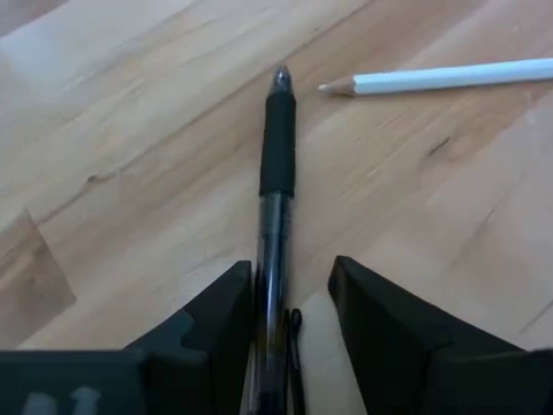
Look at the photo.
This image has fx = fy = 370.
Q: Please report the distance between the lens and the spot at pixel [315, 213]. Give it in cm.
A: 12.1
Q: Please report the distance between the lens and the spot at pixel [401, 332]. Give it in cm.
A: 6.7
Q: Please report the distance between the lens and the spot at pixel [184, 208]. Give it in cm.
A: 12.3
